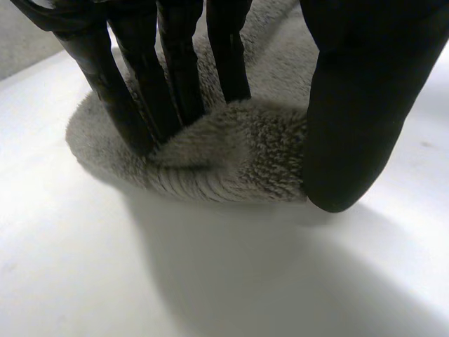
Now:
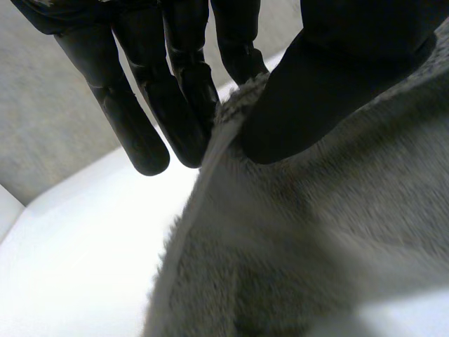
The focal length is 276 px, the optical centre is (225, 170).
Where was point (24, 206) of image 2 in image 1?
out of view
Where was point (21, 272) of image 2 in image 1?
out of view
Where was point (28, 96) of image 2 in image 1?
out of view
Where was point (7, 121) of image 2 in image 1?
out of view
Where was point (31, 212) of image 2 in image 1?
out of view
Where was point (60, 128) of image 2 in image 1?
out of view
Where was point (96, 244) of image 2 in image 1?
out of view
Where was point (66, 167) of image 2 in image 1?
out of view
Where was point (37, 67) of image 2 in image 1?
out of view
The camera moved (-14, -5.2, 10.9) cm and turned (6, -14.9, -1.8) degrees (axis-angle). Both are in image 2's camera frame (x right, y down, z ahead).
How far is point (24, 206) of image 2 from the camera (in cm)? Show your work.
In image 1: out of view, so can't triangulate
Estimated depth ≈ 60.0 cm
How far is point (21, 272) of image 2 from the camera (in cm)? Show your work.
In image 1: out of view, so can't triangulate
Estimated depth ≈ 33.1 cm
